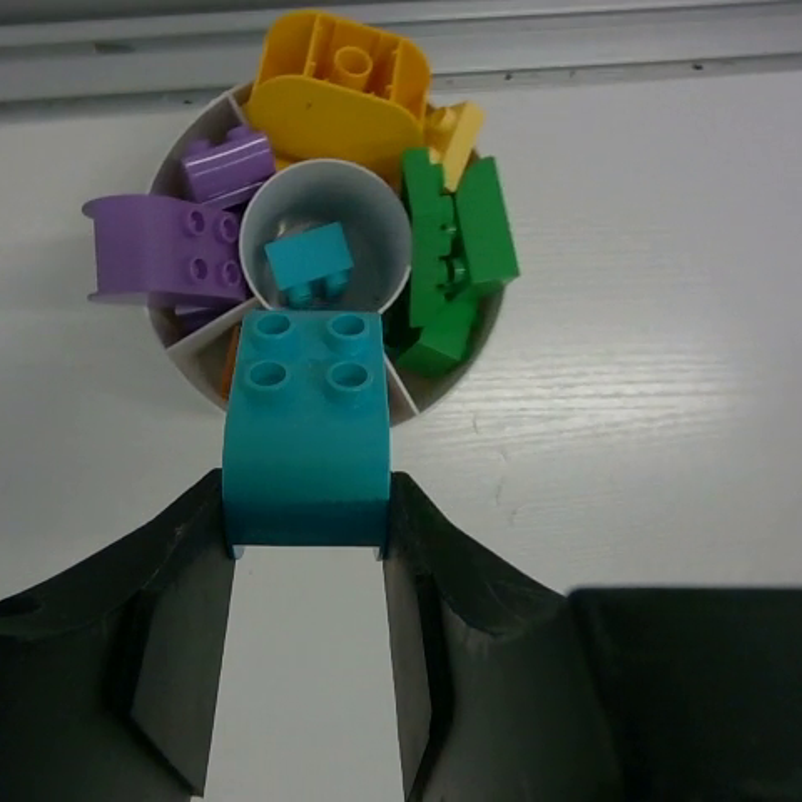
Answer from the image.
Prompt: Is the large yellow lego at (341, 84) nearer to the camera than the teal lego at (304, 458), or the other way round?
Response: Closer: the teal lego

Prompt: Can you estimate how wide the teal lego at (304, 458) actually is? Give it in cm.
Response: Around 3.3 cm, I'd say.

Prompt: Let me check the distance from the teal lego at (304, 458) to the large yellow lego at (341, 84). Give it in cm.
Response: Around 14.8 cm.

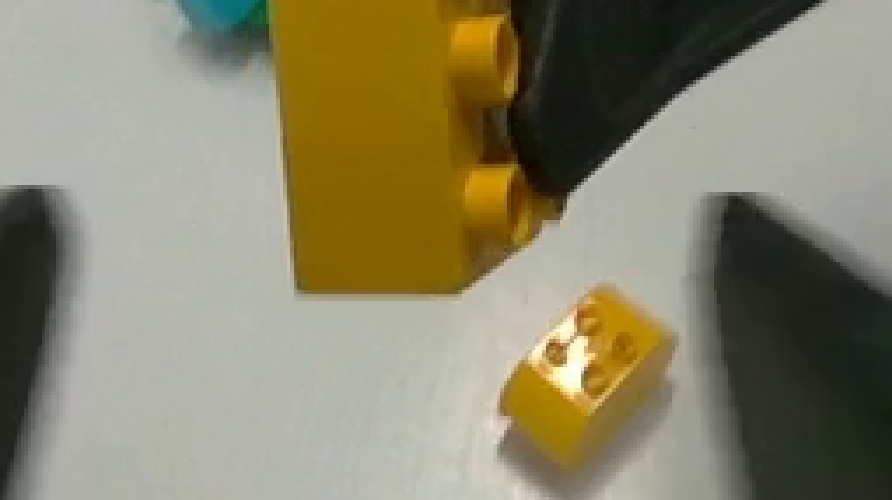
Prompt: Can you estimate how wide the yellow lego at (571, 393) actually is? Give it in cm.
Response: Around 3.9 cm, I'd say.

